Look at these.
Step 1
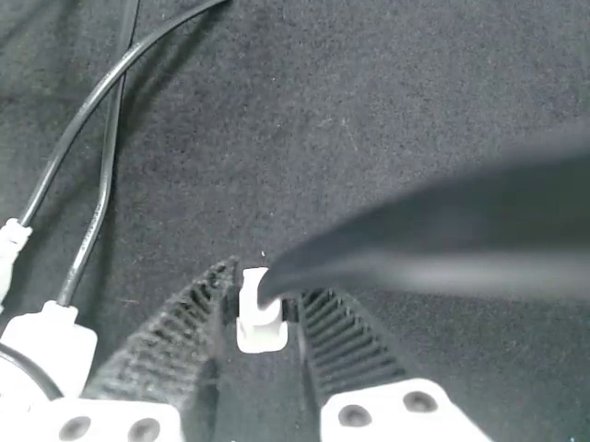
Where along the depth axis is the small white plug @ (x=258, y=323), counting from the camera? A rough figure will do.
around 5 in
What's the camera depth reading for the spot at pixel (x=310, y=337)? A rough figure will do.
around 4 in
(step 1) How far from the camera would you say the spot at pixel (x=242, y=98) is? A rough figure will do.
around 7 in
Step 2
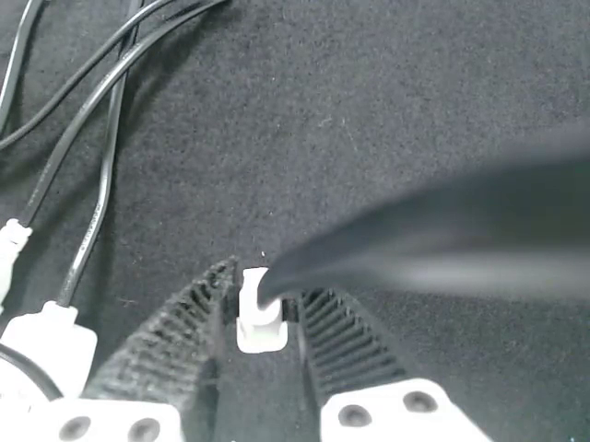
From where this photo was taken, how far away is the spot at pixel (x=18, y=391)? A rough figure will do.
around 5 in
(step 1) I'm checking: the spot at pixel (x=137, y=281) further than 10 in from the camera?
no
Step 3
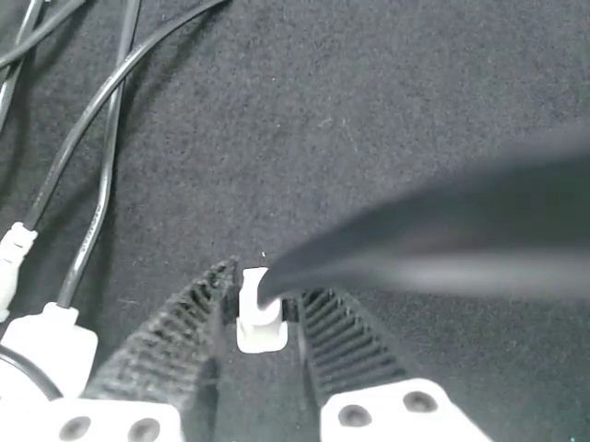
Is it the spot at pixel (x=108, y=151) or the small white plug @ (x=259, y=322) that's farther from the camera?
the spot at pixel (x=108, y=151)
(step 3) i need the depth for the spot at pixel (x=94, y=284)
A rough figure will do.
around 7 in
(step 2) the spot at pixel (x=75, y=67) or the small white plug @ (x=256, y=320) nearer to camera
the small white plug @ (x=256, y=320)
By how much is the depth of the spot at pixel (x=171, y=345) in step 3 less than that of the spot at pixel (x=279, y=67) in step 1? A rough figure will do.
3 in
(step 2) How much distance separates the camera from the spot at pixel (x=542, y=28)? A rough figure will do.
around 7 in
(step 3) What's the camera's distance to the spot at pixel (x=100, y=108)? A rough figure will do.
around 7 in
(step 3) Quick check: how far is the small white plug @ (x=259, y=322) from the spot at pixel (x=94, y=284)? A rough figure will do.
around 3 in
